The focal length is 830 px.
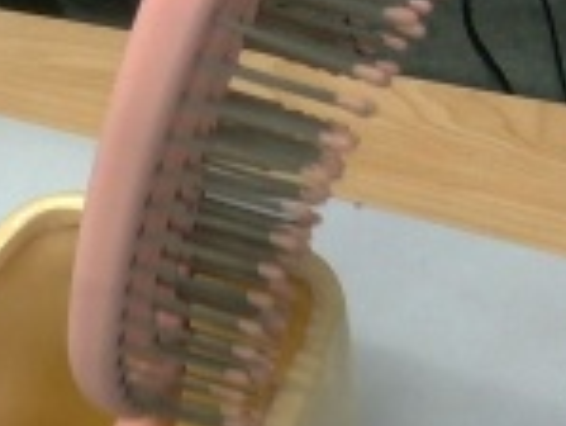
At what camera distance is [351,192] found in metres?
0.350

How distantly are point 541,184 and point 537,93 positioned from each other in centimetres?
98.4

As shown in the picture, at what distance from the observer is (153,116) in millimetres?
108

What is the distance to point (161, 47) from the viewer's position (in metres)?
0.106

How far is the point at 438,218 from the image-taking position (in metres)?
0.341

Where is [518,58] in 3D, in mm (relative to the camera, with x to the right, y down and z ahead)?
(342, -225, 1341)

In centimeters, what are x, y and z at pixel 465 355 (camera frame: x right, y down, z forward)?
(5.7, 4.6, 27.4)

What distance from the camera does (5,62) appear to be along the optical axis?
45.0cm

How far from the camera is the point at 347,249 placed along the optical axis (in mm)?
309

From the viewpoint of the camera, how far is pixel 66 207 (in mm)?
183

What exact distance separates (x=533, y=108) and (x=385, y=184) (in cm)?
7.4

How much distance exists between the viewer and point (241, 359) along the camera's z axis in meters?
0.134

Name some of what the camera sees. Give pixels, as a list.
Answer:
- brush (233, 169)

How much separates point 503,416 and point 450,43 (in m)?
1.184

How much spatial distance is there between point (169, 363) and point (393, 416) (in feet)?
0.475
